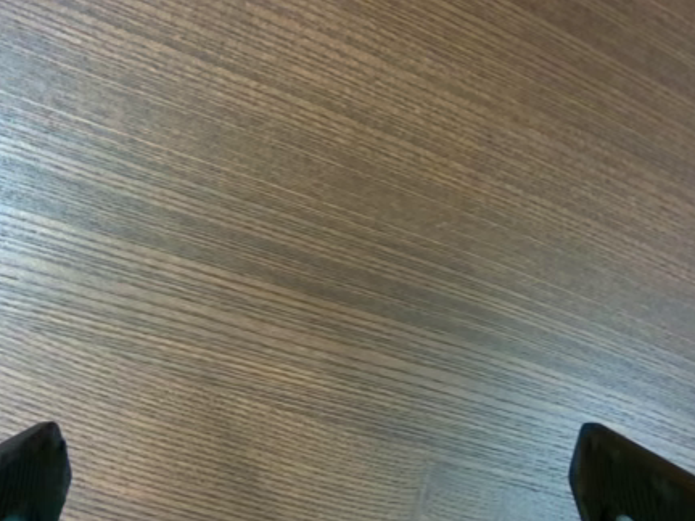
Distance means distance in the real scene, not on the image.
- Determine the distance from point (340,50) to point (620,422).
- Approximately 7.6 inches
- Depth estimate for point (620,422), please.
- Approximately 9.0 inches
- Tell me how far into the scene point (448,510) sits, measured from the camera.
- Approximately 8.0 inches
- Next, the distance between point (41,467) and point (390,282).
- Approximately 5.4 inches
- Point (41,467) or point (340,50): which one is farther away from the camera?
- Point (340,50)
